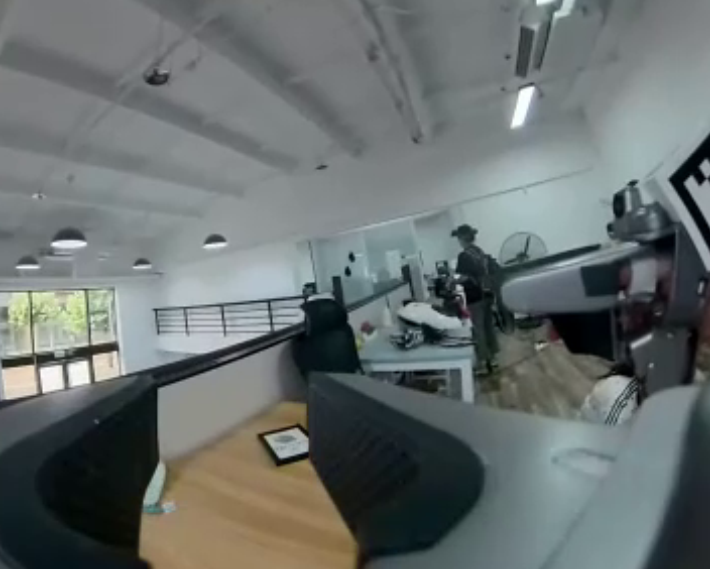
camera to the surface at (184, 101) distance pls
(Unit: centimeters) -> 294.3 centimeters
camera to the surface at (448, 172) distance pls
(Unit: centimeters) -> 545.5 centimeters
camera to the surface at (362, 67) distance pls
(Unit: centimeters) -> 326.0 centimeters
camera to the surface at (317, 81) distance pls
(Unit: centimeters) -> 335.4 centimeters
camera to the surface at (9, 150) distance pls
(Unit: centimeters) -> 204.5 centimeters
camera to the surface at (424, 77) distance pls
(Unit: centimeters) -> 360.0 centimeters
